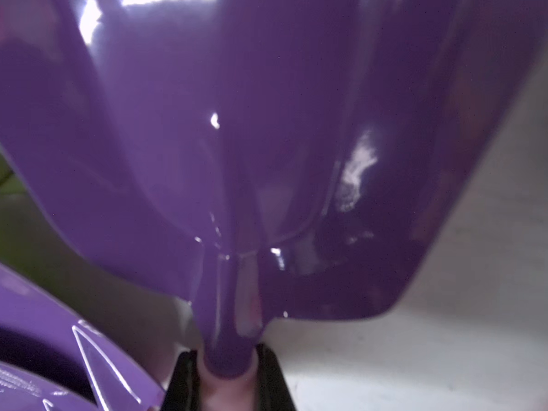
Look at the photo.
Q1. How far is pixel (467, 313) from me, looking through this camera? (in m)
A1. 0.08

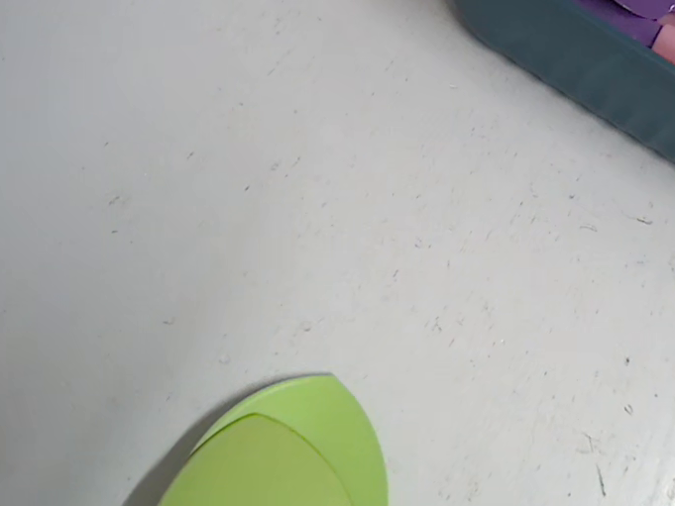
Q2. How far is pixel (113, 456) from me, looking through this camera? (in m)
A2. 0.26

